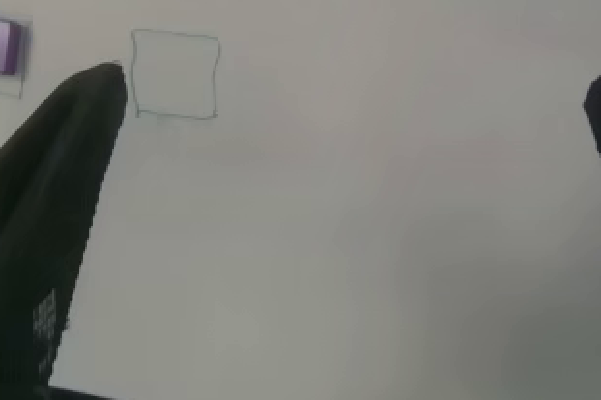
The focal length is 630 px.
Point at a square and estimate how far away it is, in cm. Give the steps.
Location: (176, 60)
Opposite edges: (172, 117), (177, 32)
Size in the image = √((177 − 172)² + (117 − 32)²) = 85 px
True size ≈ 4.9 cm
Distance = focal length × true size / size in the image = 630 × 4.9 / 85 = 36.3 cm
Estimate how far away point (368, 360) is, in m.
0.37
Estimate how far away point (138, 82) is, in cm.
36.0
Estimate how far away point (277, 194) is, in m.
0.37
